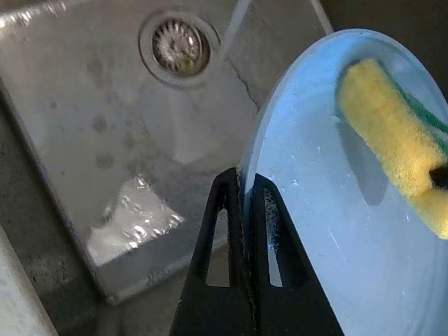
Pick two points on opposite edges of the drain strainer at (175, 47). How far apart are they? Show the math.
True size: about 9.8 cm
Opposite edges: (141, 30), (207, 63)
Size in the image = sqrt((207 - 141)^2 + (63 - 30)^2) = 74 px
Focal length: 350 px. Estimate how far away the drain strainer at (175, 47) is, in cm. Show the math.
Depth = focal length * true size / size in the image = 350 * 9.8 / 74 = 46.4 cm
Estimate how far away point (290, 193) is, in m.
0.164
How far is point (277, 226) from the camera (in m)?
0.113
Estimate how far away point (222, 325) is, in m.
0.077
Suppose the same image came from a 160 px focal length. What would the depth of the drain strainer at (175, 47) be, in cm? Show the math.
Depth = focal length * true size / size in the image = 160 * 9.8 / 74 = 21.2 cm
